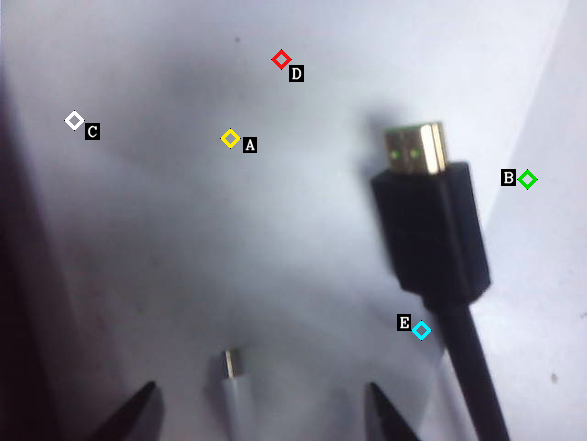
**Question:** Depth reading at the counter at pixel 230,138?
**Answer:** 11.0cm

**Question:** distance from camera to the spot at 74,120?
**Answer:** 11.5cm

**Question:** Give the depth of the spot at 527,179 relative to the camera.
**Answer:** 14.0cm

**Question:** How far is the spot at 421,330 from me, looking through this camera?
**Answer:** 10.9cm

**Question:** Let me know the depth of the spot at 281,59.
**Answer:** 10.7cm

